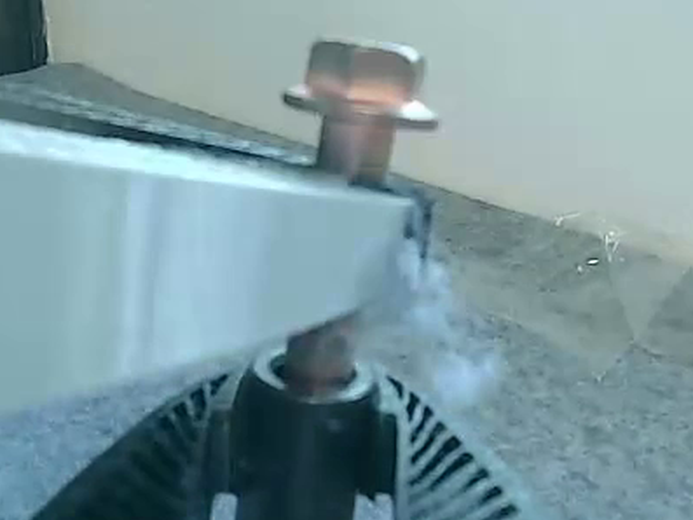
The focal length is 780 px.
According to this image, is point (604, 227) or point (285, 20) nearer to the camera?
point (604, 227)

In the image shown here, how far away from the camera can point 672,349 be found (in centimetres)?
38.9

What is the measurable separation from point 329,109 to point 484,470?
50 millimetres

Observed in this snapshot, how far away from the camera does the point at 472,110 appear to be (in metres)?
0.523

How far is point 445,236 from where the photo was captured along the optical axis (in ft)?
1.594

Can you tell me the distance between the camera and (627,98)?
1.505 feet

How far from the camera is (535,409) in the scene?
34.5 centimetres

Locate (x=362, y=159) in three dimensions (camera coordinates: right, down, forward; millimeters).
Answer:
(2, -13, 102)

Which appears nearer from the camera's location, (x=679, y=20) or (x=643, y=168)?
(x=679, y=20)

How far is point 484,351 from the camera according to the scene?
0.381 metres

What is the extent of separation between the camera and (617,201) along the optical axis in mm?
486

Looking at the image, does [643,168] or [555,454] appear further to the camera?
[643,168]

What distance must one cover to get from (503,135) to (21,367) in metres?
0.482

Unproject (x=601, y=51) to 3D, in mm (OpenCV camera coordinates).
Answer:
(149, -122, 458)

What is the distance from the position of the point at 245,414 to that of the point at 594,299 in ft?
1.131

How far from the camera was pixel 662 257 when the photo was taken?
46.7 cm

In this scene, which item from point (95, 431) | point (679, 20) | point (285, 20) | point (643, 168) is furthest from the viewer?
point (285, 20)

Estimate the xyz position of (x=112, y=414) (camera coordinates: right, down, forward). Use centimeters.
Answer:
(-9.6, 6.4, 32.7)

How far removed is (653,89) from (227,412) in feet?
1.322

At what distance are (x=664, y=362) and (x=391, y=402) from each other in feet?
0.991

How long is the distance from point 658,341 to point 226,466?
33.2 cm

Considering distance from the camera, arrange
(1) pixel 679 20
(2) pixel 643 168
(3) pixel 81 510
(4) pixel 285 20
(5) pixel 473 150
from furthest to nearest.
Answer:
(4) pixel 285 20, (5) pixel 473 150, (2) pixel 643 168, (1) pixel 679 20, (3) pixel 81 510

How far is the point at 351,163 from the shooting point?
102 millimetres
